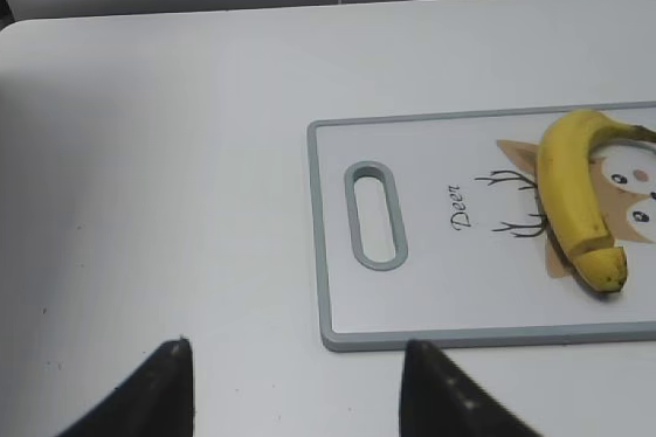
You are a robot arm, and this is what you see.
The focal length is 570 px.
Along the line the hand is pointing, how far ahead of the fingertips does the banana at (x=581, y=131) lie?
34.2 cm
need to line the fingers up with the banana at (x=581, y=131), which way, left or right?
Right
